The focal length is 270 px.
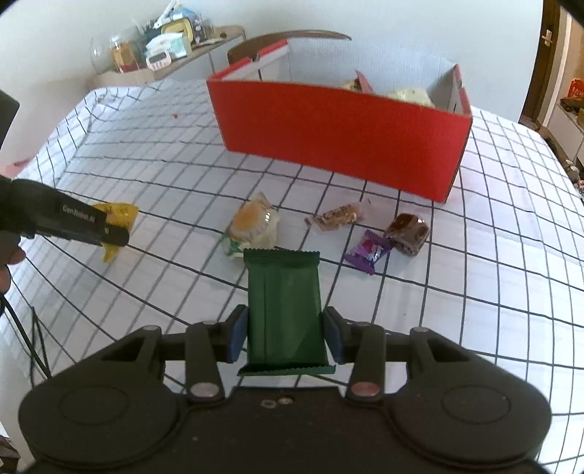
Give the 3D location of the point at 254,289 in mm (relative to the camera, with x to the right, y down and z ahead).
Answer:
(-18, 23, 149)

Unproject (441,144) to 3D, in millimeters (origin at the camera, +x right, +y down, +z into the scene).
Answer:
(134, -89, 195)

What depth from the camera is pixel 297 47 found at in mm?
353

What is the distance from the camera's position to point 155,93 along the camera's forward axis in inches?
22.17

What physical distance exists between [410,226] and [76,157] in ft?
2.10

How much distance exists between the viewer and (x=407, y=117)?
0.624ft

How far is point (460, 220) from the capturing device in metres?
0.23

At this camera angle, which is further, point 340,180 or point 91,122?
point 91,122

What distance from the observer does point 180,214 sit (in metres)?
0.28

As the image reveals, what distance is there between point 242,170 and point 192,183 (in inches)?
2.45

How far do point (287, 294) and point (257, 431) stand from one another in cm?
10.5

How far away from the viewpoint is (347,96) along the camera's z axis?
200 mm

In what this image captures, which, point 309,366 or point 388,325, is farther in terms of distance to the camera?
point 388,325

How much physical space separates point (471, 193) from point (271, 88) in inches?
9.64

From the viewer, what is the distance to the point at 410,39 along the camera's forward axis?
73.5 centimetres

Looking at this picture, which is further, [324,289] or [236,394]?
[324,289]

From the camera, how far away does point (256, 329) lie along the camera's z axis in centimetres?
13.4
